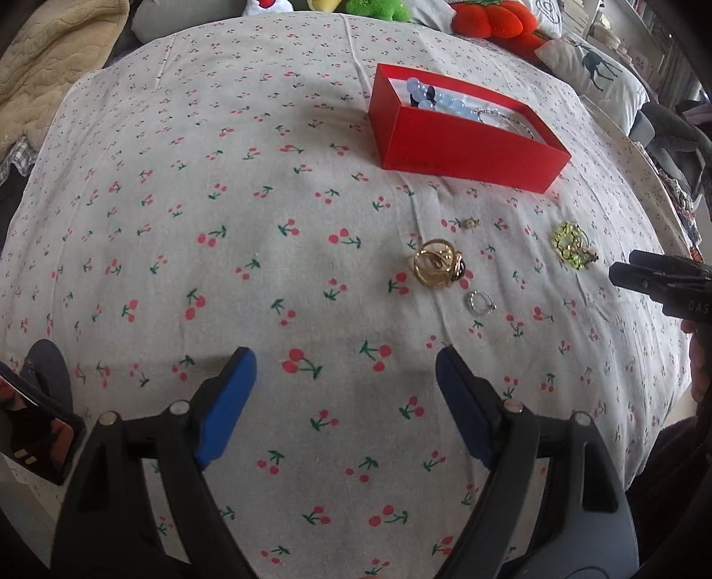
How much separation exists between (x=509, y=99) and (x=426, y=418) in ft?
1.00

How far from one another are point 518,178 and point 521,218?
43 mm

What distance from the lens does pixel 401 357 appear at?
0.13 meters

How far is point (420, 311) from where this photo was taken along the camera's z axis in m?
0.14

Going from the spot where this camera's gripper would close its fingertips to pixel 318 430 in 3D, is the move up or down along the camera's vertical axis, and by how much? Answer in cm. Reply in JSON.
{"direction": "down", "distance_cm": 3.2}

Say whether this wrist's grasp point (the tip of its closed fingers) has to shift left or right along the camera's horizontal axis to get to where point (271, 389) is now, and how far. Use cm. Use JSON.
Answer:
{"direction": "left", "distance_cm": 3.3}

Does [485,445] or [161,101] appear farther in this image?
[161,101]

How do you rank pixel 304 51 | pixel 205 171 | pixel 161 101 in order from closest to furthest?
pixel 205 171
pixel 161 101
pixel 304 51

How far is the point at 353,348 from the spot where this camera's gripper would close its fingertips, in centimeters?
0.6

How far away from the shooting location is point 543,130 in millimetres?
195

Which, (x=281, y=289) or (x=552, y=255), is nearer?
(x=281, y=289)

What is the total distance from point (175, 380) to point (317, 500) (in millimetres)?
88

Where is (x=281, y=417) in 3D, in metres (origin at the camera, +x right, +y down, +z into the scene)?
(-0.028, 0.061, 0.109)

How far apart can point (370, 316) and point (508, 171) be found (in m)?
0.18

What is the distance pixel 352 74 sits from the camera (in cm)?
26.0

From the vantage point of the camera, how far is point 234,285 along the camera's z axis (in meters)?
0.14

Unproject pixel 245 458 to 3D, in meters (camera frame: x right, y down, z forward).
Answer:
(-0.044, 0.080, 0.098)

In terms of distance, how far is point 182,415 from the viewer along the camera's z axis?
64 mm

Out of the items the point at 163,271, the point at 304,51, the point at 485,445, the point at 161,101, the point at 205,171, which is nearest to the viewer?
the point at 485,445

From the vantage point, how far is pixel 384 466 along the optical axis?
101mm

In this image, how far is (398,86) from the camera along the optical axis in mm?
194

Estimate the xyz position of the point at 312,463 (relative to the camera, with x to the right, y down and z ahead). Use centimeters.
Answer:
(-1.4, 8.0, 10.0)

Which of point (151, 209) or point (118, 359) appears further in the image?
point (151, 209)

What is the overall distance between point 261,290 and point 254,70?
0.954 ft

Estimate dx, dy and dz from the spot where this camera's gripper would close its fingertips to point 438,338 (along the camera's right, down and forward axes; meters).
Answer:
(0.049, -0.005, 0.004)

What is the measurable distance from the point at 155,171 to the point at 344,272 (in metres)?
0.17

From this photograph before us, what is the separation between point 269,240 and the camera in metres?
0.15
